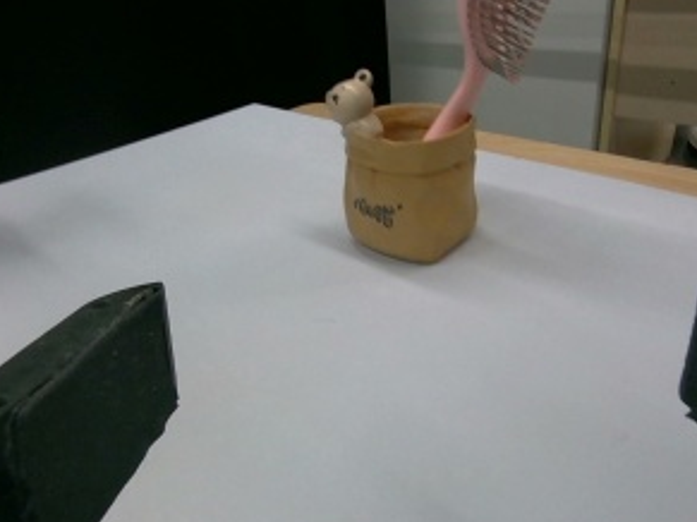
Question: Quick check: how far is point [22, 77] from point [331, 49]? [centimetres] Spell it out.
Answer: Eighty-two centimetres.

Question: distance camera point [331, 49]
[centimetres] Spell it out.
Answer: One hundred fifty-nine centimetres.

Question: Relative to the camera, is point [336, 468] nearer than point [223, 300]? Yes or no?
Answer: Yes.

